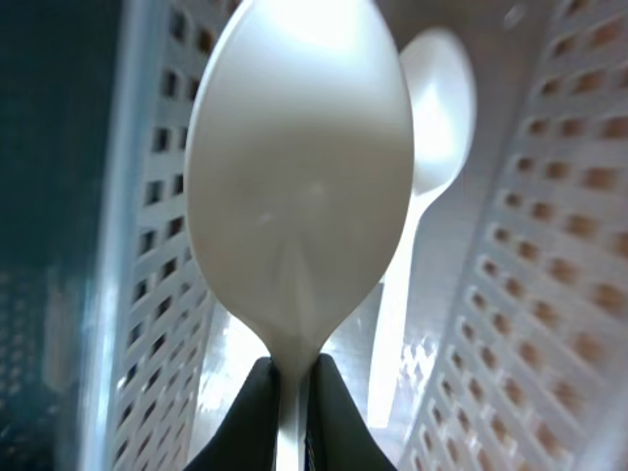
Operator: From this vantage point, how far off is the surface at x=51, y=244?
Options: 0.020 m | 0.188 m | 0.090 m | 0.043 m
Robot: 0.188 m
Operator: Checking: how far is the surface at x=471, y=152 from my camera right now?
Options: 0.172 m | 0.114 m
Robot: 0.172 m
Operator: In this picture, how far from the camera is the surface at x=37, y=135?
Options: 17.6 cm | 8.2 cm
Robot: 17.6 cm
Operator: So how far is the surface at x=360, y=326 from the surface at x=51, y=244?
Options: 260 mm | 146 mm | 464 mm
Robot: 146 mm
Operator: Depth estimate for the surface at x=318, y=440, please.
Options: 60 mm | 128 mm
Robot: 60 mm
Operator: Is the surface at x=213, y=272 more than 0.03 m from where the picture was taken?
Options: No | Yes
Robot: Yes
